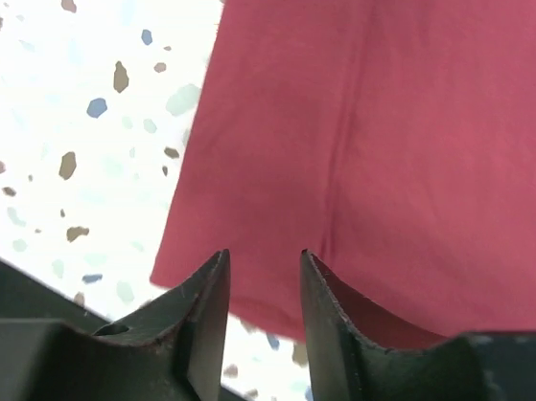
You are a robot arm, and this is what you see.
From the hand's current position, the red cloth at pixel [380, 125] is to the right.
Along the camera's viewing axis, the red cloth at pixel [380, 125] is 215 millimeters out.
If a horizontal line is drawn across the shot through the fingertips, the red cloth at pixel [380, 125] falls above it.
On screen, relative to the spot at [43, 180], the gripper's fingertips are lower.
